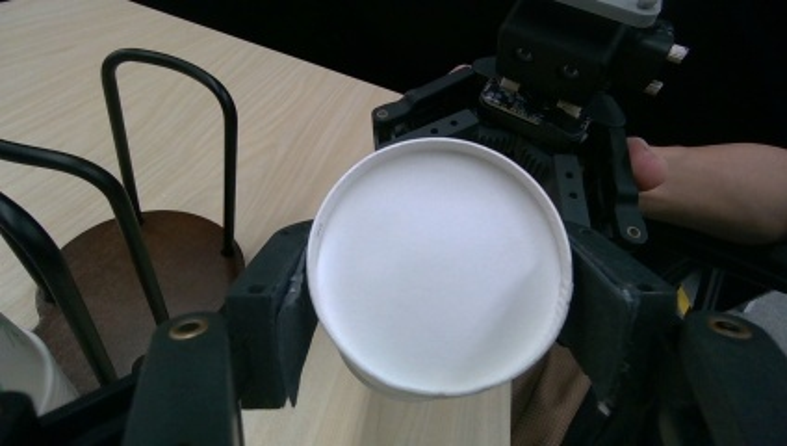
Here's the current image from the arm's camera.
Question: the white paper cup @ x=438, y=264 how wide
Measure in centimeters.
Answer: It's about 5.2 centimeters across.

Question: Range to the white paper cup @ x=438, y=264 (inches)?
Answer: Around 3.2 inches.

